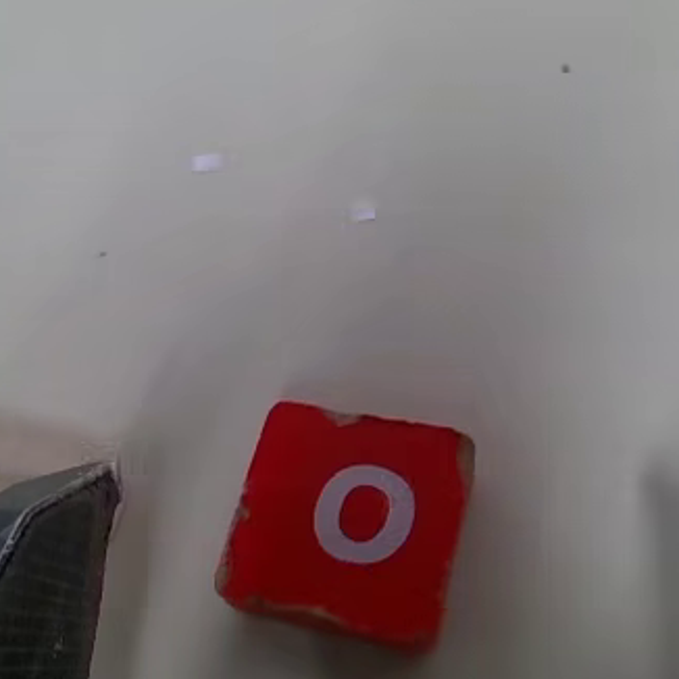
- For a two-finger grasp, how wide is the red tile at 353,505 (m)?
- Somewhere near 0.027 m.
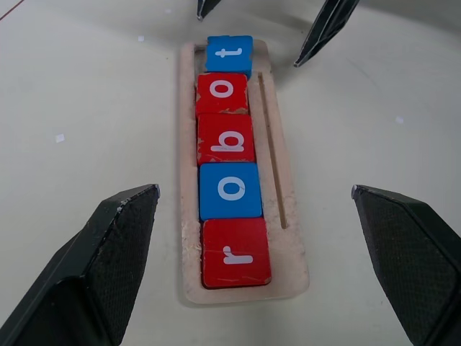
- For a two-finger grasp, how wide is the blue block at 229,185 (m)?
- Somewhere near 0.030 m.
